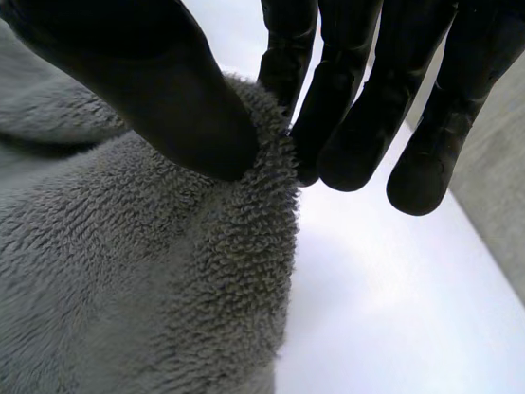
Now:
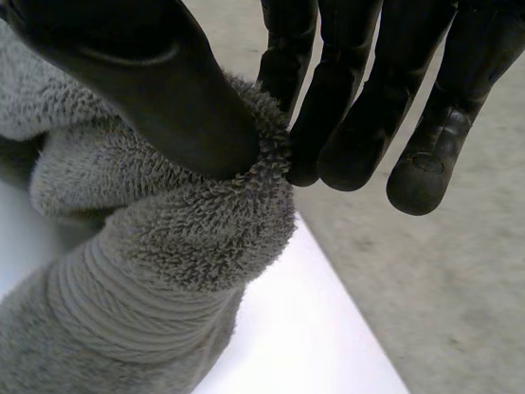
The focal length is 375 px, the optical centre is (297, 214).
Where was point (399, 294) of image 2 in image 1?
out of view
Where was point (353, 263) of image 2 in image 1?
out of view
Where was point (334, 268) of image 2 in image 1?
[506, 276]
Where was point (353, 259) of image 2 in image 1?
out of view
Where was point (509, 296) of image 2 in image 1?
out of view
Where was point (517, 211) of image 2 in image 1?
out of view
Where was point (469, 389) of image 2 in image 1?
out of view
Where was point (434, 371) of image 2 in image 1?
out of view
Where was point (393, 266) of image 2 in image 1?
out of view
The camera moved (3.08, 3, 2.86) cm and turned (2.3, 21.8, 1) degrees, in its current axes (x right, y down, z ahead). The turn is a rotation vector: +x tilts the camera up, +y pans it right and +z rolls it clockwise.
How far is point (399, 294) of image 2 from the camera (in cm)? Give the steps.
Match in image 1: out of view, so can't triangulate
Estimated depth ≈ 61.2 cm
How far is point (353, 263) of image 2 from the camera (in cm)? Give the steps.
Match in image 1: out of view, so can't triangulate
Estimated depth ≈ 64.5 cm
